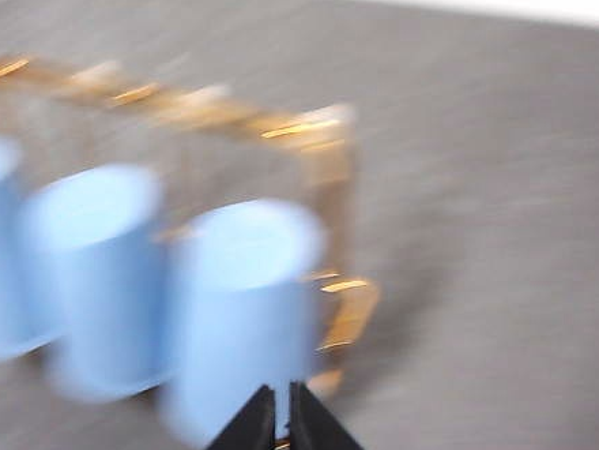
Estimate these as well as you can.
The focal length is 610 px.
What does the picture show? A blurry view of light blue cylindrical objects in a row beside a tan, wood-like frame on a grey surface, with dark gripper tips at the bottom edge.
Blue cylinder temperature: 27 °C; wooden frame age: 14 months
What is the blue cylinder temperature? The blue cylinder temperature is 27 °C.
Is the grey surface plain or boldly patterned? The grey surface looks plain, with only faint blurry streaks.
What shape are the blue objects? Roughly cylindrical
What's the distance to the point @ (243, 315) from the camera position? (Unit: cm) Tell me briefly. Roughly 26.1 centimetres from the viewpoint.
